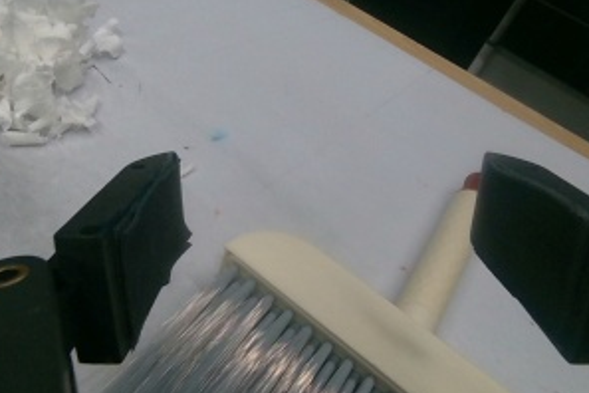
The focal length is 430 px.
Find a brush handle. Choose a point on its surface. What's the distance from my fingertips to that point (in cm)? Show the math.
Where the fingertips would meet: pixel (328, 191), depth ≈ 11.2 cm
Brush handle: pixel (431, 284), depth ≈ 22.1 cm
Forward = object depth − fingertip depth = 22.1 − 11.2 = 10.9 cm
Right of the fingertips ≈ 6.1 cm
Down from the fingertips ≈ 5.4 cm
Distance = √(forward² + right² + down²) = √(10.9² + 6.1² + 5.4²) = 13.6 cm
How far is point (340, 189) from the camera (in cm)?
25.9
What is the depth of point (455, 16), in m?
1.66
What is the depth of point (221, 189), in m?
0.23
